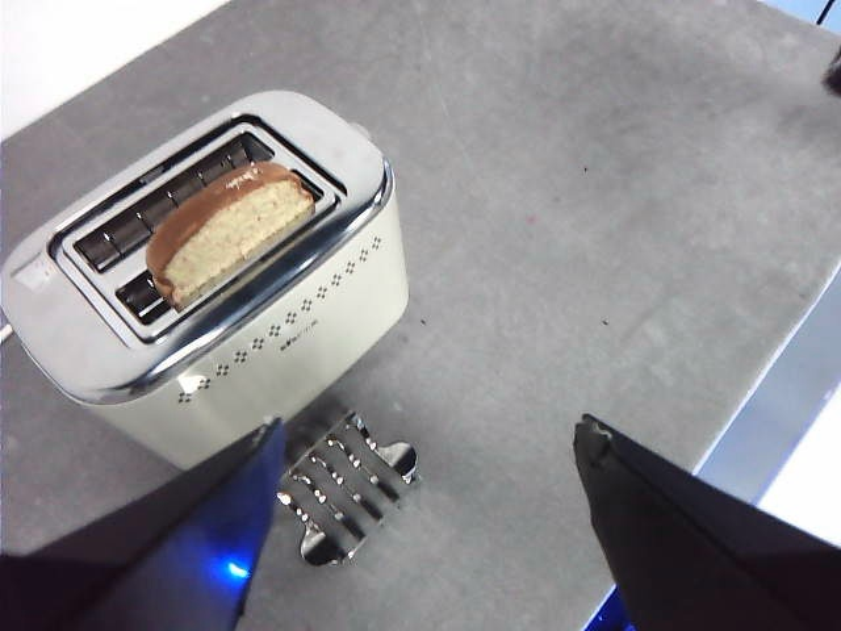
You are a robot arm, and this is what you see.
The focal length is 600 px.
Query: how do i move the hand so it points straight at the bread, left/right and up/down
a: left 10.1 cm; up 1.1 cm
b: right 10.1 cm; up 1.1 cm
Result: a
